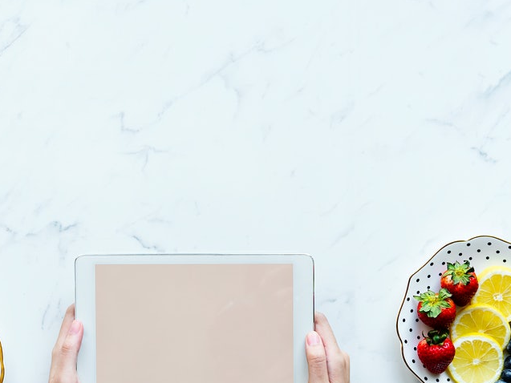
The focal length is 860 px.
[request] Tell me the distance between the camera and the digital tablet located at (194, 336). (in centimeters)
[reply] 84.6 centimetres
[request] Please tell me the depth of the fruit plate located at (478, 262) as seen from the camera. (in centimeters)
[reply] 86.7 centimetres
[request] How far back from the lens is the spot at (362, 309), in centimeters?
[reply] 88.5 centimetres
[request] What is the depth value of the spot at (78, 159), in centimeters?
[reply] 89.0 centimetres
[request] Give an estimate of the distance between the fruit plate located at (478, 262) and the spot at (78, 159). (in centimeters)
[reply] 42.2 centimetres
